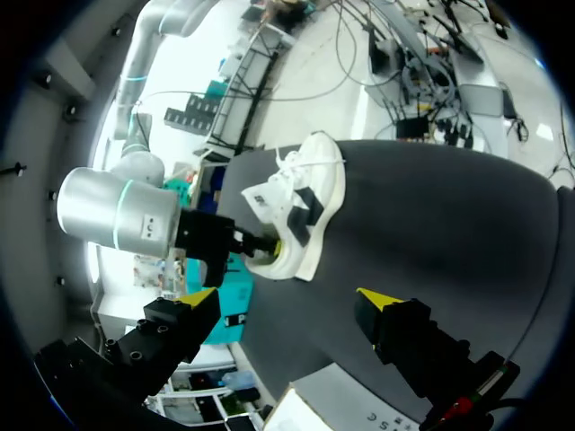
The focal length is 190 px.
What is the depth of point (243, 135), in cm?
303.1
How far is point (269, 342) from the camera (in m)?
0.442
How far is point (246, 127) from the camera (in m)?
3.017
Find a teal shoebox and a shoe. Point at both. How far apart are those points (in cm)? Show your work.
Teal shoebox: pixel (236, 287), depth ≈ 51.8 cm
Shoe: pixel (300, 197), depth ≈ 31.5 cm
Gap across the image ≈ 29.1 cm
Depth gap = 51.8 - 31.5 = 20.3 cm
Distance = √(gap across the image² + depth gap²) = √(29.1² + 20.3²) = 35.5 cm
